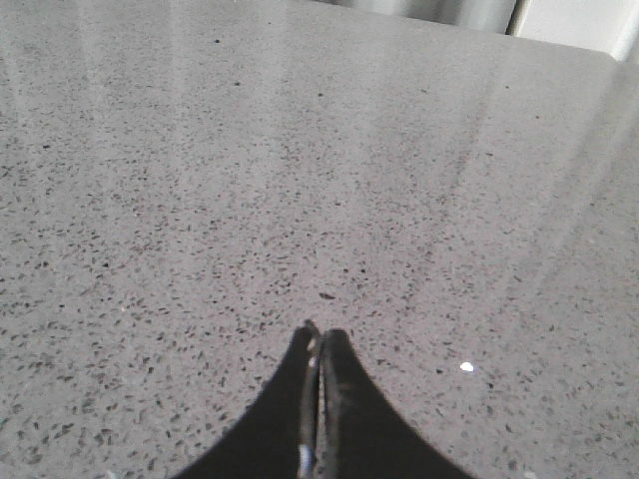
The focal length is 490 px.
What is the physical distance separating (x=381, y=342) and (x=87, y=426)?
9.6 cm

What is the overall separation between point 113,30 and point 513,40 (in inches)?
16.57

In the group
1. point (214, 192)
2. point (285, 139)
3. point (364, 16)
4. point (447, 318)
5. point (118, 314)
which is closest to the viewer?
point (118, 314)

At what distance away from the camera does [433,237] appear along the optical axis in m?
0.23

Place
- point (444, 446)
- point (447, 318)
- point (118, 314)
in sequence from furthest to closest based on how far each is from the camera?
point (447, 318)
point (118, 314)
point (444, 446)

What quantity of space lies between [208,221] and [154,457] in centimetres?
10.7

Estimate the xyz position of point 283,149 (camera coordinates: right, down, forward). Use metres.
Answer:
(-0.023, -0.046, 0.280)

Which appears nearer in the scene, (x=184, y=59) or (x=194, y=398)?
(x=194, y=398)

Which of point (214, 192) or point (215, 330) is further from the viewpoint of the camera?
point (214, 192)

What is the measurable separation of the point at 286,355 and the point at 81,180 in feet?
0.57

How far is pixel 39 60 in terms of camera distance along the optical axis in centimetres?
33.0

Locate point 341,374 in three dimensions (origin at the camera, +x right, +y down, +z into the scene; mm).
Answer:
(3, 27, 89)

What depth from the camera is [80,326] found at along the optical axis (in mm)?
163

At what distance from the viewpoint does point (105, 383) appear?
0.15 metres

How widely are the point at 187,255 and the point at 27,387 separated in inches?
2.82

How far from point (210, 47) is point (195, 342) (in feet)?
1.00

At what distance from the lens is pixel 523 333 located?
0.621 ft

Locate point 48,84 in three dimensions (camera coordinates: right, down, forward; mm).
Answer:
(-169, -89, 303)

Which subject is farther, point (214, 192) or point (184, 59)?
point (184, 59)

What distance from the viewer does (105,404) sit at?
0.469 feet

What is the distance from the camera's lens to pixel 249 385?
0.15m

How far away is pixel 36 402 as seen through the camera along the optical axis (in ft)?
0.46

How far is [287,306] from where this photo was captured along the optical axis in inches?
7.21
